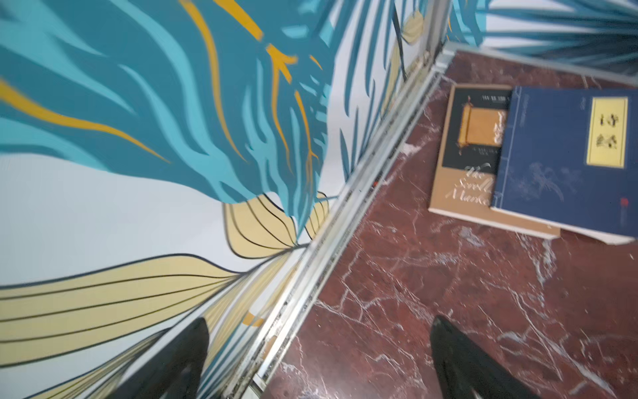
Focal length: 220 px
Input: Which way and how far, horizontally and vertically, to line the fingers up with the dark portrait book near [477, 105], in centimeters?
Output: 24.7 centimeters right / 5.2 centimeters up
Input: Tell me the distance from the viewpoint to the dark portrait book near [477, 105]. (in centimeters)
Output: Roughly 34.7 centimeters
Input: The navy book near [568, 165] sits on which side of the fingers, left or right?
Output: Right
Input: what is distance of the navy book near [568, 165] to the camera
(in centimeters)
Output: Roughly 28.0 centimeters
